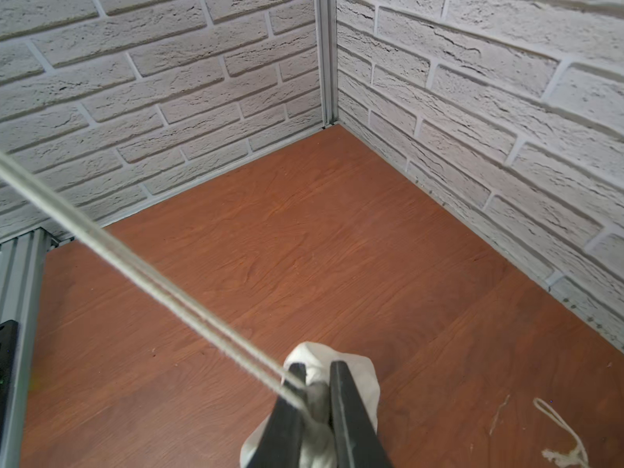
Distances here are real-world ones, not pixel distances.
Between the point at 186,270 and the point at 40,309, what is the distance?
24.7 cm

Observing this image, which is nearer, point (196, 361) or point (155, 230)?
point (196, 361)

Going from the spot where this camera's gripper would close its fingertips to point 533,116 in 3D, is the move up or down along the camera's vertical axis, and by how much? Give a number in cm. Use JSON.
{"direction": "up", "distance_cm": 19.1}

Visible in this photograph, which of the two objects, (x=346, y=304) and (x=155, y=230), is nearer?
(x=346, y=304)

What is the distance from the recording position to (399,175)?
55.1 centimetres

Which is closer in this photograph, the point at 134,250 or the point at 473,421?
the point at 473,421

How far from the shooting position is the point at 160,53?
0.487 metres

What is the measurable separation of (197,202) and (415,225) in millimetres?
449

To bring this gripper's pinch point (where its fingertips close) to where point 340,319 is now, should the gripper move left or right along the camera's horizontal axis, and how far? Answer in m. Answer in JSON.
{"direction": "right", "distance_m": 0.038}

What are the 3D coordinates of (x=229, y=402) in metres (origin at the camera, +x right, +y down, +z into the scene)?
(-0.105, 0.202, 0.346)

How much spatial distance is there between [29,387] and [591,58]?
0.798 m

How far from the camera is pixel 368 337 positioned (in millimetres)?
369

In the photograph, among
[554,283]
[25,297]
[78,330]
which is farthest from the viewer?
[25,297]

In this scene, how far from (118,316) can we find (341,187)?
1.469ft

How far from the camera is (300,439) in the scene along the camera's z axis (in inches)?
2.76

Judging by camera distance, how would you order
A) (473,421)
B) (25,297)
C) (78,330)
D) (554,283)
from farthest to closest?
(25,297) > (78,330) > (554,283) > (473,421)

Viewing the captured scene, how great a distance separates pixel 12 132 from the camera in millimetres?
468

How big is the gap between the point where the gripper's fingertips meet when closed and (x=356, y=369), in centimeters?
3.4

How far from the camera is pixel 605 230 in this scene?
0.307 m

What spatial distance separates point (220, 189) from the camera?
0.593 metres

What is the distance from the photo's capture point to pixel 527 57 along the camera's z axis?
0.306m

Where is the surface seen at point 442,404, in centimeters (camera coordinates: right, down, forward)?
(15.8, 19.2, 31.3)

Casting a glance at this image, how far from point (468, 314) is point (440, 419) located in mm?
137

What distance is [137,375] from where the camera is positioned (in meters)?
0.381

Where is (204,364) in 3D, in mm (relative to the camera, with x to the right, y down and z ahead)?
(-151, 171, 378)

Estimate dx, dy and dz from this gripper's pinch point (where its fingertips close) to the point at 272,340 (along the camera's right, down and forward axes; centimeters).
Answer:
(-6.1, 9.3, 28.9)

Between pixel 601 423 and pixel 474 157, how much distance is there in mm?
348
